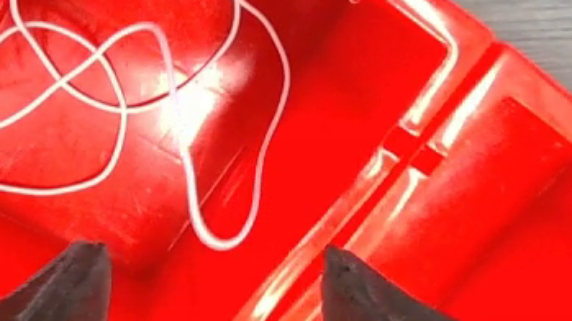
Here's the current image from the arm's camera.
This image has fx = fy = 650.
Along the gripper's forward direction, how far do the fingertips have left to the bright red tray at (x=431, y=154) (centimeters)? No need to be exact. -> 3 cm
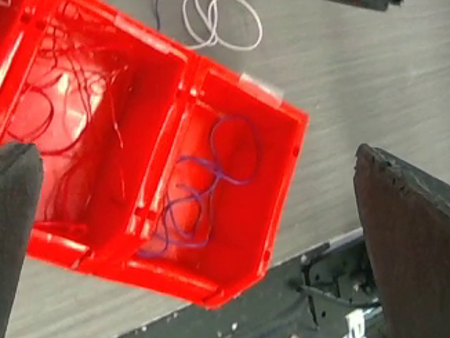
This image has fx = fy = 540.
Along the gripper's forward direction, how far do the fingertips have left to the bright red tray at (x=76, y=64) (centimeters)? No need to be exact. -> 21 cm
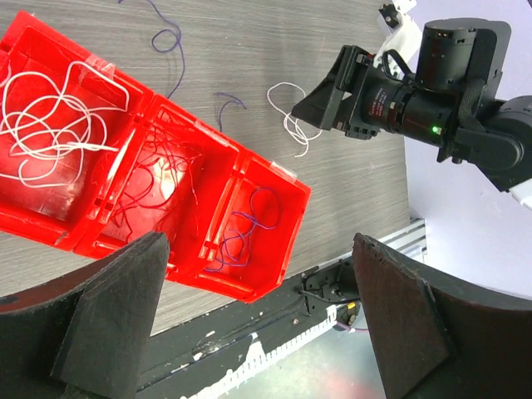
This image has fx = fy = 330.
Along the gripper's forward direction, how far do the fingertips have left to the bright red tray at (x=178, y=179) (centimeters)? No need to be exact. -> 21 cm
